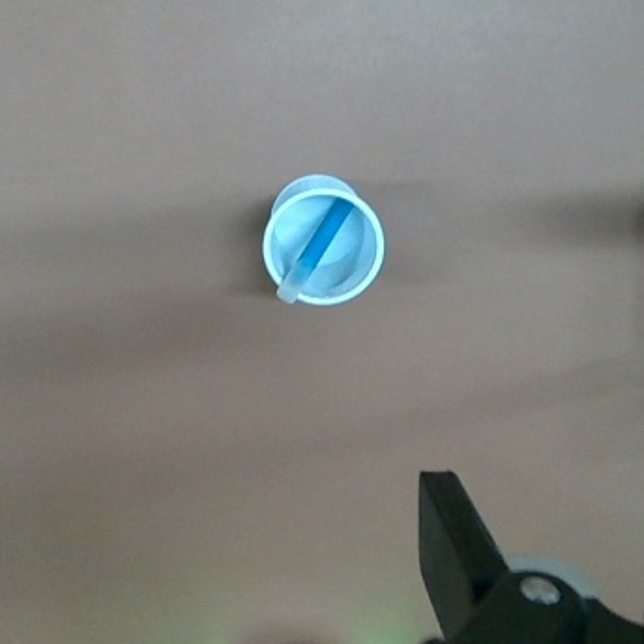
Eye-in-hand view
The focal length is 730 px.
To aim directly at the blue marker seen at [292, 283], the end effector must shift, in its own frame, down.
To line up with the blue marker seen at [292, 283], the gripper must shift right.
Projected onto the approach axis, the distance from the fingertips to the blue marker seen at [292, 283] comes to 15.4 inches.
